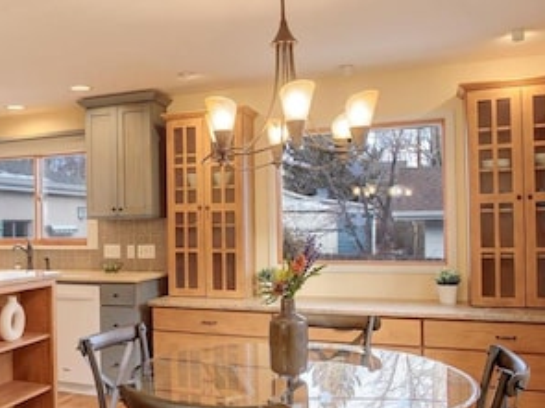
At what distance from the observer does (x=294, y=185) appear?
474 centimetres

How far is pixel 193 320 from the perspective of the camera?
13.8ft

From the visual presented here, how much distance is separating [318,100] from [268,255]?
3.87 feet

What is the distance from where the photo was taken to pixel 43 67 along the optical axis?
3844mm

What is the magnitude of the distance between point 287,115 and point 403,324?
6.68 ft

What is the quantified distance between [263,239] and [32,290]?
201cm

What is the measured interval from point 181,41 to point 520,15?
175cm

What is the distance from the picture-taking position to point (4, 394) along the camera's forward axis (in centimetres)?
284

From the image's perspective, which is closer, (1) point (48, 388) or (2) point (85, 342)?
(2) point (85, 342)

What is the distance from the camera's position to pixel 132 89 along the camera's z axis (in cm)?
457

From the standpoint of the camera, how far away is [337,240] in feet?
15.3

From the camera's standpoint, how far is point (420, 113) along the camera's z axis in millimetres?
4472

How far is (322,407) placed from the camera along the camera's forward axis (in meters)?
1.99

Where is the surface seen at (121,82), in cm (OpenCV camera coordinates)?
(-110, -88, 434)

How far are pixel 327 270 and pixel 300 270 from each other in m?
2.34

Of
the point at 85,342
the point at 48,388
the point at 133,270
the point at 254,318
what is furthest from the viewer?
the point at 133,270

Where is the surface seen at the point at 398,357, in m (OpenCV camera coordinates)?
(0.53, 0.67, 2.78)

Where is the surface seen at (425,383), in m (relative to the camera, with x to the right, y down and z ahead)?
(0.54, 0.66, 2.36)

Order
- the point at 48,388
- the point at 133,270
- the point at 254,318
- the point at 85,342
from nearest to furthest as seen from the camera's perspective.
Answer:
the point at 85,342, the point at 48,388, the point at 254,318, the point at 133,270

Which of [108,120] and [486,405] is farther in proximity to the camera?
[108,120]

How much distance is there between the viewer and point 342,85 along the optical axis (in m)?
4.60

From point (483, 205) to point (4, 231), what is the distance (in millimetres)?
3940

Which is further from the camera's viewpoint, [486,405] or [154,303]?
[154,303]
